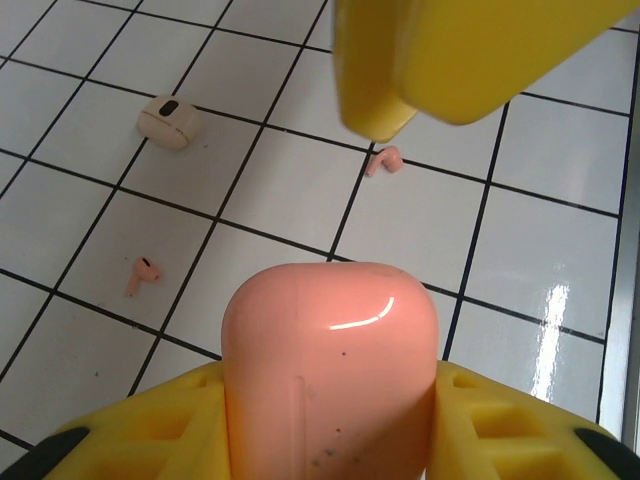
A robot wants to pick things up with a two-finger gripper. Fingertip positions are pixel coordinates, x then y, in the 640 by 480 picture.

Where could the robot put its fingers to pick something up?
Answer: [[117, 270], [176, 274]]

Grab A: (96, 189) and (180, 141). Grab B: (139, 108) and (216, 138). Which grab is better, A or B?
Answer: B

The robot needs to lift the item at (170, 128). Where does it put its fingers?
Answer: [[132, 149], [212, 105]]

